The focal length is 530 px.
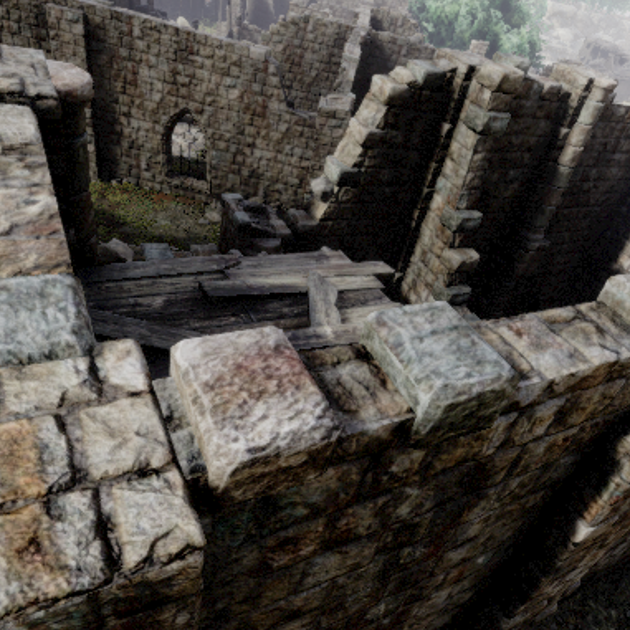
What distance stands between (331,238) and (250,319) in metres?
8.14

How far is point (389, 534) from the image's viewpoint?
11.9 ft

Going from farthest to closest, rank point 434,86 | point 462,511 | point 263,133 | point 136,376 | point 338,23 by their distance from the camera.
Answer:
point 338,23 > point 263,133 > point 434,86 > point 462,511 > point 136,376

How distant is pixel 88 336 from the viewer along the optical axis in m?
2.76

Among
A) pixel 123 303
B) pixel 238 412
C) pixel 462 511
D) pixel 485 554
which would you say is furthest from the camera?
pixel 123 303

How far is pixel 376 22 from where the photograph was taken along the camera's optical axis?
36.6 meters

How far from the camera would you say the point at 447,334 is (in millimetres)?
3073

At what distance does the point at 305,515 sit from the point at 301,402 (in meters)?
0.83

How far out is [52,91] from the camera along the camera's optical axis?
206 inches

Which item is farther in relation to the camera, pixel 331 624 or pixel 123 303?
pixel 123 303

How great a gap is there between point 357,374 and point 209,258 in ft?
15.8

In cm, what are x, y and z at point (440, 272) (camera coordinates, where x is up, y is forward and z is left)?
(115, 1426, -346)

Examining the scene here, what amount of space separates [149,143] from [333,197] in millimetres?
12686

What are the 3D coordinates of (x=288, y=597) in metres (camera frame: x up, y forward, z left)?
(-1.95, 3.55, 0.17)

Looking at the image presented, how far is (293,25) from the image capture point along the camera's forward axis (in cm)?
2853

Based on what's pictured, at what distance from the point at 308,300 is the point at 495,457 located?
12.2 feet

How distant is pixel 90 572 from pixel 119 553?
11 cm

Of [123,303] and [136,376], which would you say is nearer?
[136,376]

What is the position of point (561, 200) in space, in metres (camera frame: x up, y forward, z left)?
(3.76, 17.17, -8.22)

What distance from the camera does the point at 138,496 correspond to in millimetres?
2128

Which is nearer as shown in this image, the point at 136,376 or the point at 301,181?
the point at 136,376

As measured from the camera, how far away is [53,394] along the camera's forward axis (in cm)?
248

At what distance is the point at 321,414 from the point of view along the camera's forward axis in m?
2.45
